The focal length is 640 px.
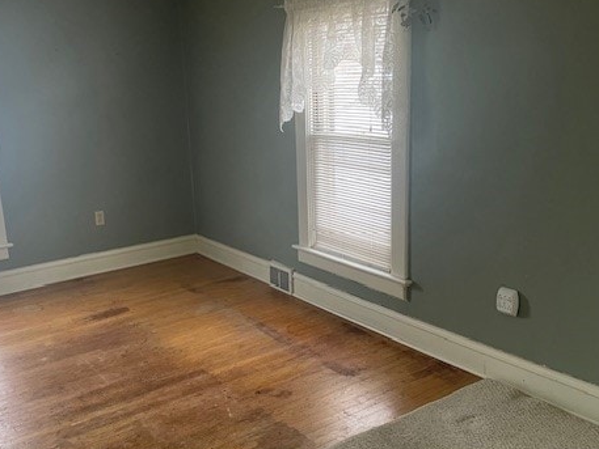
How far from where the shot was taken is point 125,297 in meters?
4.32

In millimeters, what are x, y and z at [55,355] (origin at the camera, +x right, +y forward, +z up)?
(-1340, 3410, -721)

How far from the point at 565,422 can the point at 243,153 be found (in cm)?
274

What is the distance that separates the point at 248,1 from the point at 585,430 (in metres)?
3.15

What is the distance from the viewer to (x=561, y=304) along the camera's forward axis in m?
2.73

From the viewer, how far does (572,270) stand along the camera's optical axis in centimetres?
268

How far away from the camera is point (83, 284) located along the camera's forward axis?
4603 mm

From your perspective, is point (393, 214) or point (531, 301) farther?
point (393, 214)

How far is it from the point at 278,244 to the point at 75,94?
6.01 ft

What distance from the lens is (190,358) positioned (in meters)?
3.36

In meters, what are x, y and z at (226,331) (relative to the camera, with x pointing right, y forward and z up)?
(-0.43, 3.70, -0.63)

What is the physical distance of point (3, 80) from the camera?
4205mm

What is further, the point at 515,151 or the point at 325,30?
the point at 325,30

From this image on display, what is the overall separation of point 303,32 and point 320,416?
214 centimetres

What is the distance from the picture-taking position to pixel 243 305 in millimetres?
4118

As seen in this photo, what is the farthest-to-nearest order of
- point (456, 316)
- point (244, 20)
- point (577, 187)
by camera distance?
1. point (244, 20)
2. point (456, 316)
3. point (577, 187)

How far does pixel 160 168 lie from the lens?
505 centimetres

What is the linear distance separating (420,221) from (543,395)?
983 millimetres

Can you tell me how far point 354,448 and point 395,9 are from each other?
202cm

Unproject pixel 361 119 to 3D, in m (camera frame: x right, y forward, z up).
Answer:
(0.33, 3.53, 0.57)

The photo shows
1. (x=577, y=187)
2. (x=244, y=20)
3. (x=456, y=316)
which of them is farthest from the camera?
(x=244, y=20)

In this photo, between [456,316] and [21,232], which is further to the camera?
[21,232]

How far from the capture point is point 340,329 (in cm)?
370
